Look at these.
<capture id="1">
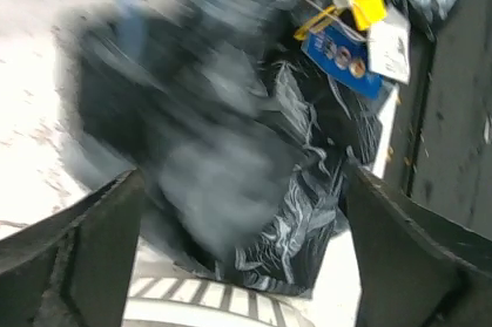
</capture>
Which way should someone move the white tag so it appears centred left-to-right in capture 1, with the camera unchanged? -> Left.
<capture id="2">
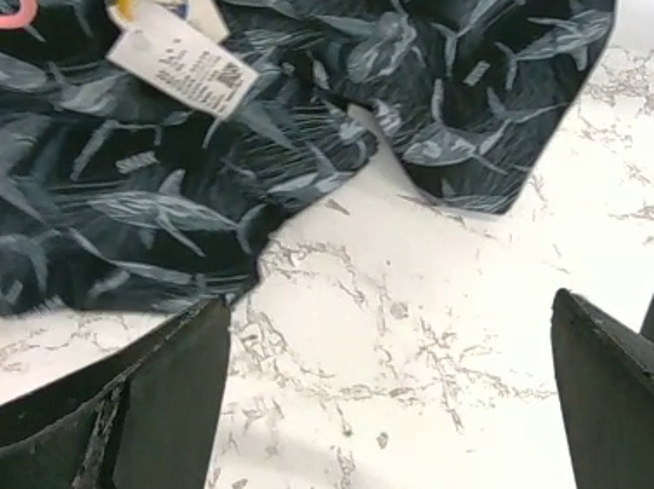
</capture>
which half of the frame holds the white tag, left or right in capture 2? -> Left.
